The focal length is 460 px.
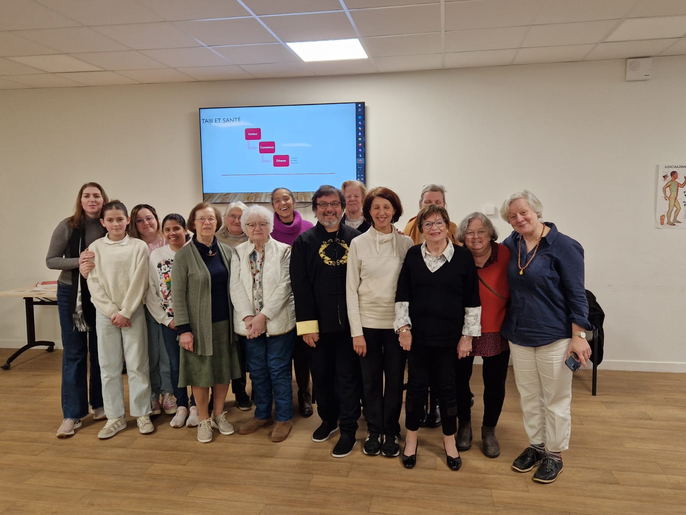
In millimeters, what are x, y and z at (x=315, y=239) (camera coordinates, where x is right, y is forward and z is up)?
(-160, 2723, 107)

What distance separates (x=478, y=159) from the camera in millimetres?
4402

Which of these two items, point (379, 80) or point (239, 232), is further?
point (379, 80)

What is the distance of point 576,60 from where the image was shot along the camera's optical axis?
13.4ft

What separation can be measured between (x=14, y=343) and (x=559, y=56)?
20.6ft

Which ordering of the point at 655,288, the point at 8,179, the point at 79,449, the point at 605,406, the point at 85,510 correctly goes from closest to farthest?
the point at 85,510, the point at 79,449, the point at 605,406, the point at 655,288, the point at 8,179

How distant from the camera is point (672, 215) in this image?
163 inches

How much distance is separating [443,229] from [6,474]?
2.79 metres

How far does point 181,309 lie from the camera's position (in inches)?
109

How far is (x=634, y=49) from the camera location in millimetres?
3834

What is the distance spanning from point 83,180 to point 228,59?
2228mm

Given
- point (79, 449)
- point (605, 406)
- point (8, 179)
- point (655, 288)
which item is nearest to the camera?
point (79, 449)

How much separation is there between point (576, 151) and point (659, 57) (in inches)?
39.5

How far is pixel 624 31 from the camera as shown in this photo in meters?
3.42

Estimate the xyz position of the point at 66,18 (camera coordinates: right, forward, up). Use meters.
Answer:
(-1.88, 3.14, 1.62)

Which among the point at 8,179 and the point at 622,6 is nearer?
the point at 622,6

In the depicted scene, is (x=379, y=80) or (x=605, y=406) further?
(x=379, y=80)

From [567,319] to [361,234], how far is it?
116cm

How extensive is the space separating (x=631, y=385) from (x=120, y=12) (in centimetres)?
480

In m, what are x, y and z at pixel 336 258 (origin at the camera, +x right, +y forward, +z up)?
(-0.04, 2.70, 0.00)

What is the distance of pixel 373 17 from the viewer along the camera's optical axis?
3.13m

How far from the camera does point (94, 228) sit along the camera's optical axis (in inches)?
123

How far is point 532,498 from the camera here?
229 centimetres
